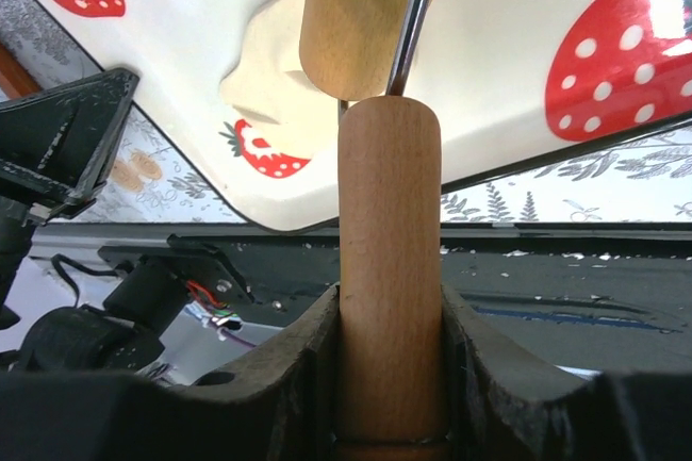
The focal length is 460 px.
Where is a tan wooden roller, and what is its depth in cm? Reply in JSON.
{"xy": [392, 401], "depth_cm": 10.7}
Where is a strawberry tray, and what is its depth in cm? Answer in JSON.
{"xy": [567, 64], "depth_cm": 19.5}
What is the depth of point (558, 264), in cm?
28.0
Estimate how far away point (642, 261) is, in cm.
25.5
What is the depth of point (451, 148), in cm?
24.8
